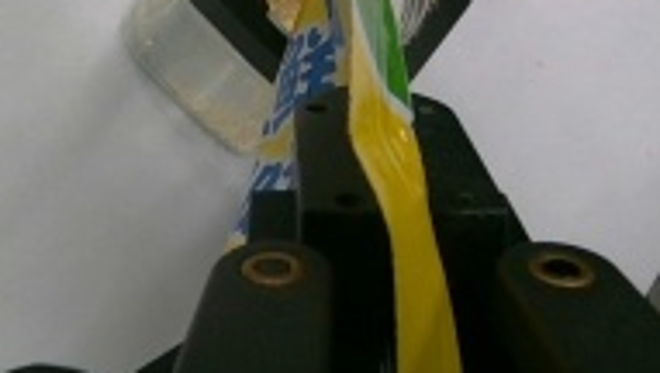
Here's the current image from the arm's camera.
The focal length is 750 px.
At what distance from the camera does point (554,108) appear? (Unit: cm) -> In this image, the depth of point (554,108) is roughly 34.2 cm.
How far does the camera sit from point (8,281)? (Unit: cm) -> In camera coordinates, point (8,281) has a depth of 22.9 cm.
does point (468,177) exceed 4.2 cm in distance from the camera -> yes
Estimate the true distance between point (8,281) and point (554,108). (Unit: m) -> The estimated distance from point (554,108) to point (8,281) is 0.239 m.
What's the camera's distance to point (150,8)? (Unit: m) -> Looking through the camera, point (150,8) is about 0.237 m away.
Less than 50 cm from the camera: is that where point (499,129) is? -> yes
